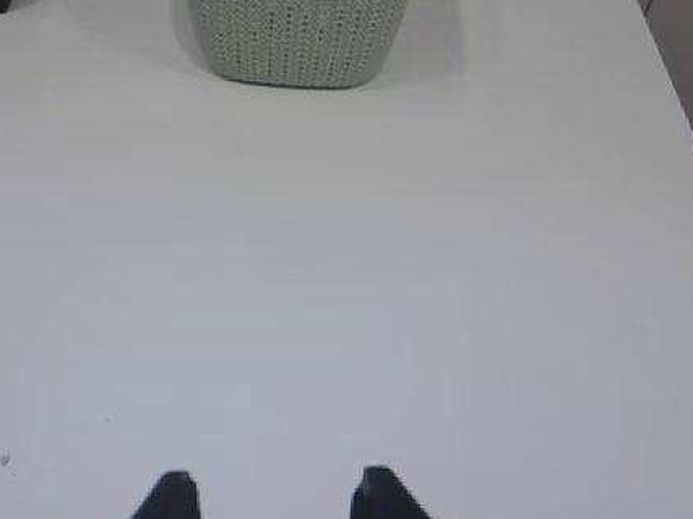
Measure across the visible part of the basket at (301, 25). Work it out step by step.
Real size ≈ 13.3 cm
Opposite edges: (193, 28), (400, 28)
Size in the image = 400 − 193 = 207 px
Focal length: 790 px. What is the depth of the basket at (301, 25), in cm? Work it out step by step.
Depth = focal length × real size ÷ size in the image = 790 × 13.3 ÷ 207 = 50.8 cm
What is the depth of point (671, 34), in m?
1.345
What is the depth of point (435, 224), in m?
0.467
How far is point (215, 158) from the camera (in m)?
0.491
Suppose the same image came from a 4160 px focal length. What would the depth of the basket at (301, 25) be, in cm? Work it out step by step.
Depth = focal length × real size ÷ size in the image = 4160 × 13.3 ÷ 207 = 267.3 cm
